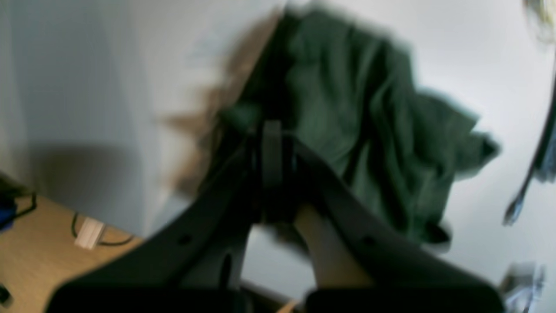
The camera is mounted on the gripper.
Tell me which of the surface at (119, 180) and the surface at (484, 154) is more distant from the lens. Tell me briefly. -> The surface at (484, 154), by depth.
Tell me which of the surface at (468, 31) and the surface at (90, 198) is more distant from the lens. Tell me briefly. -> The surface at (468, 31), by depth.
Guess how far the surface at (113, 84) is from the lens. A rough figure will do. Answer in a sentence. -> That's 21 centimeters.
